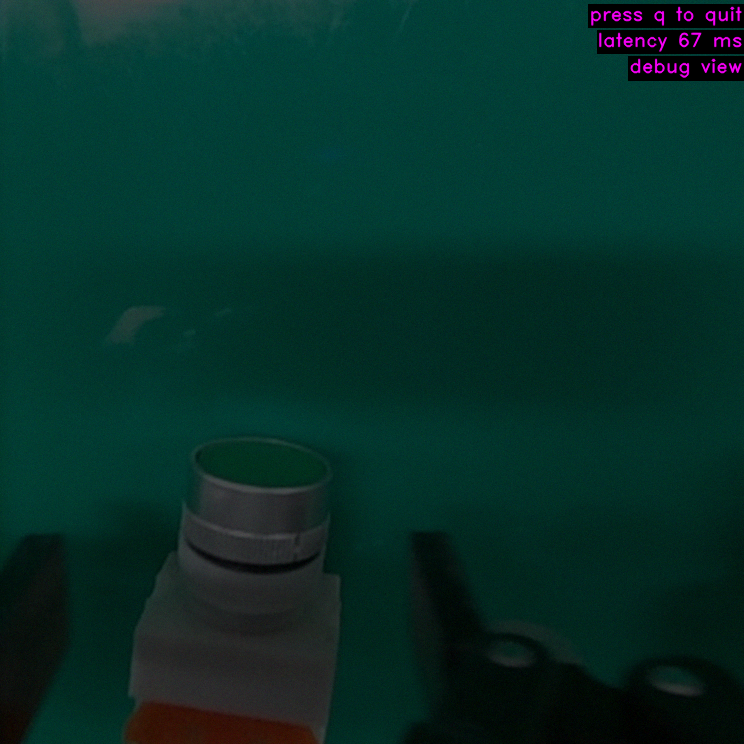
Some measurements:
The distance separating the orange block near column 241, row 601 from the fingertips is 1 centimeter.
